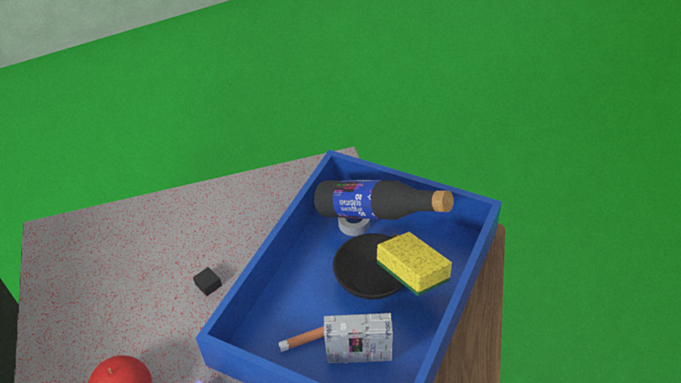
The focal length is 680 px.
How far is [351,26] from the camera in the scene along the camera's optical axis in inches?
114.53

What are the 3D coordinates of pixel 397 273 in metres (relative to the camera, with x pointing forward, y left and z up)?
(0.966, -0.081, -0.118)

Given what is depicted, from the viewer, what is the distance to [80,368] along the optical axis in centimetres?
96.4

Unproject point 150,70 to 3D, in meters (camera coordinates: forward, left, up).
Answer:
(2.758, 0.774, 0.495)

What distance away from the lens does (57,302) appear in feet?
3.43

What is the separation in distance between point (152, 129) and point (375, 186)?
168.0cm

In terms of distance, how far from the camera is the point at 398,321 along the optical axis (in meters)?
0.99

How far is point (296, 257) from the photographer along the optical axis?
42.53 inches

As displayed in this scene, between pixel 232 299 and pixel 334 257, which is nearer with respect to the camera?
pixel 232 299

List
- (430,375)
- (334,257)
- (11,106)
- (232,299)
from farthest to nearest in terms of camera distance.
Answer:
1. (11,106)
2. (334,257)
3. (232,299)
4. (430,375)

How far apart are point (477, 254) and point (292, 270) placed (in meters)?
0.29

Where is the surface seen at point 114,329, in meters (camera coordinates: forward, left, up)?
(1.007, 0.337, -0.206)

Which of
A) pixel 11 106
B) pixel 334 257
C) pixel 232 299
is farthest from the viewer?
pixel 11 106

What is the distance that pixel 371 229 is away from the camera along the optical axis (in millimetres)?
1114

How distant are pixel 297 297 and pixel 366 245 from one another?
0.14 m

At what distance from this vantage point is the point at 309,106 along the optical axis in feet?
8.37

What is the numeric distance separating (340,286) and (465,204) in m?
0.24

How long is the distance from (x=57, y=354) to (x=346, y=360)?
1.385ft

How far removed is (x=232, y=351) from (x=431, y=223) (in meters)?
0.40

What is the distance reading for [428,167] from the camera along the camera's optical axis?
2.30 meters

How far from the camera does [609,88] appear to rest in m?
2.55

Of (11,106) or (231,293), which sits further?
(11,106)

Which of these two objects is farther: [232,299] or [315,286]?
[315,286]
